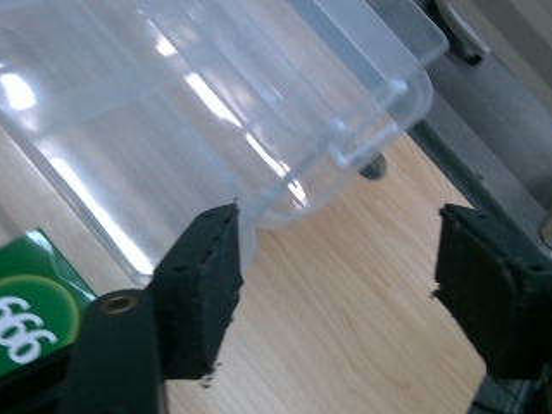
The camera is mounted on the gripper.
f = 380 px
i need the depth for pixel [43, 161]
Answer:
It's roughly 32 centimetres from the lens.
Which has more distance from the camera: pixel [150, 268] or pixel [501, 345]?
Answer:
Pixel [150, 268], I'd say.
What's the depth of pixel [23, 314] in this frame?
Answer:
Pixel [23, 314] sits about 20 centimetres away.
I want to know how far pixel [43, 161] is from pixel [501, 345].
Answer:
They're about 34 centimetres apart.
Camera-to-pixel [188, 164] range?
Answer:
Looks like 35 centimetres.
